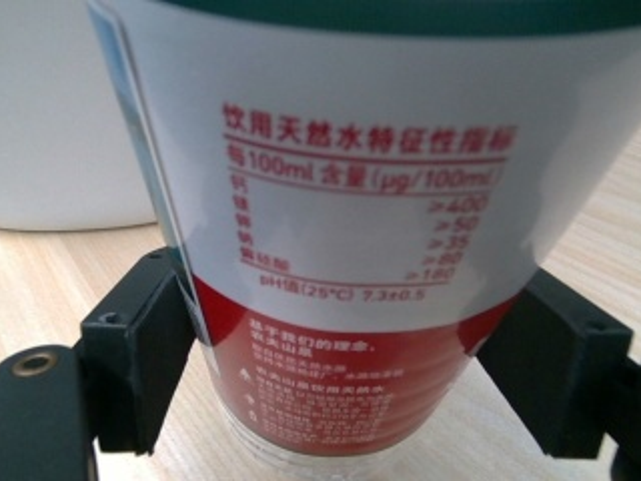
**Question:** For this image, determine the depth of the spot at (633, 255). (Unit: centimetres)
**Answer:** About 20.0 centimetres from the camera.

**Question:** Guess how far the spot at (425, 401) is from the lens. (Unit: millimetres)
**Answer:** The camera is 79 millimetres from the spot at (425, 401).

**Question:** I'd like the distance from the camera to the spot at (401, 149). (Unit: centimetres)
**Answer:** Its depth is about 4.0 centimetres.

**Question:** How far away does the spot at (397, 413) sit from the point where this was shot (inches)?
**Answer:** The camera is 3.0 inches from the spot at (397, 413).

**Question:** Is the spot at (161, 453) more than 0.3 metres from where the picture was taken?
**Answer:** No.

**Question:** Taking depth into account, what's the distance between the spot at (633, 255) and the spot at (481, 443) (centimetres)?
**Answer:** It's about 11.6 centimetres.

